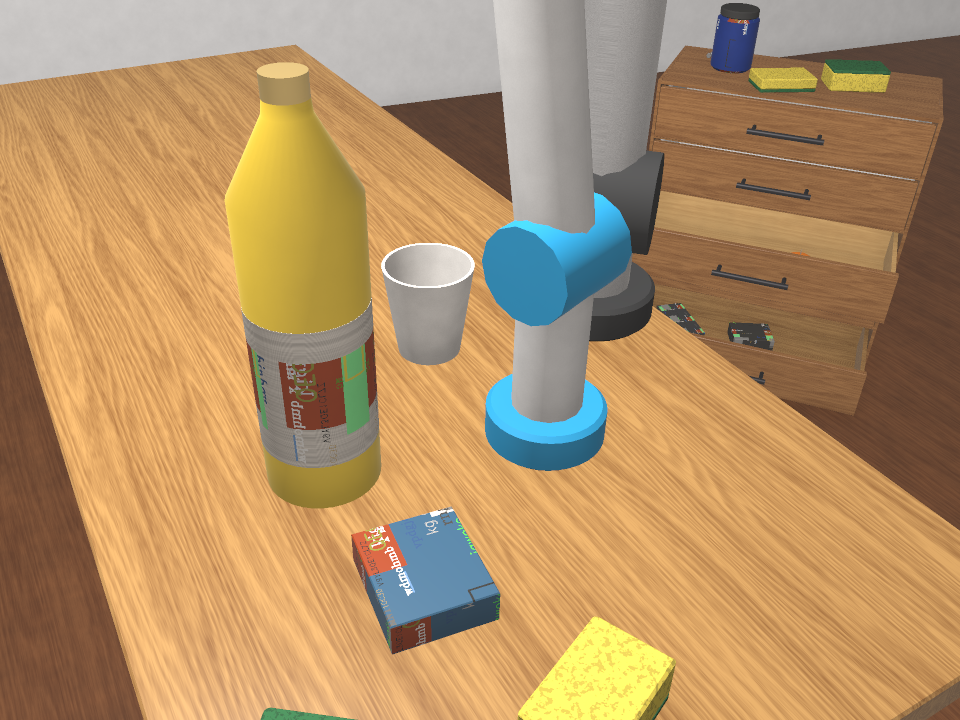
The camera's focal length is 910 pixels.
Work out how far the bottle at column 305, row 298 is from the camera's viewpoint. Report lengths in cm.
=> I'd estimate 57.5 cm.
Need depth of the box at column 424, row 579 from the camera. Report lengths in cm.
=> 59.0 cm.
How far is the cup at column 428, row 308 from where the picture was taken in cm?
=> It's roughly 78.6 cm from the lens.
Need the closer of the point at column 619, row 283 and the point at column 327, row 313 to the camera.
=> The point at column 327, row 313, I think.
